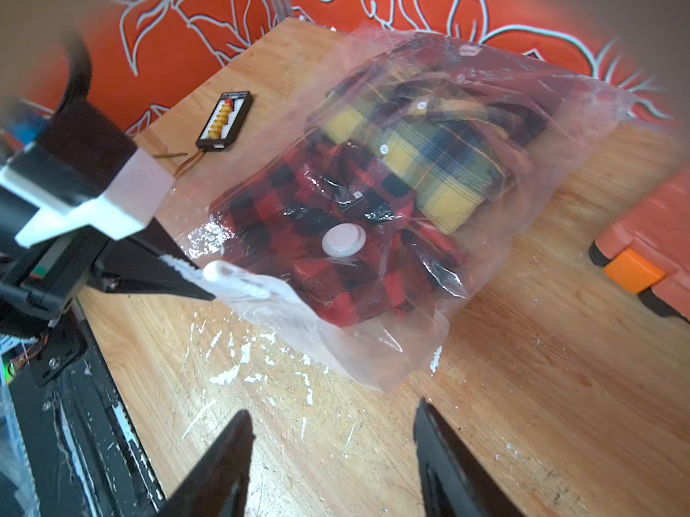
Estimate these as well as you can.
Along the viewing direction, how far away is the small black connector board @ 224,119 (inches)?

22.6 inches

Where along the depth axis is the yellow plaid shirt @ 435,155, counting from the camera (inches)?

13.9 inches

Out of the table @ 514,408 and point 572,200, which one is the farther away?

Point 572,200

As seen in the photo, which lies farther from the camera: the orange case @ 673,251 or point 629,49?

Point 629,49

Distance from camera to point 641,497: does it exceed 20 inches? True or false?

False

point 621,478 or point 425,23 nearer to camera

Point 621,478

Point 481,448 — depth (inches)?

11.2 inches

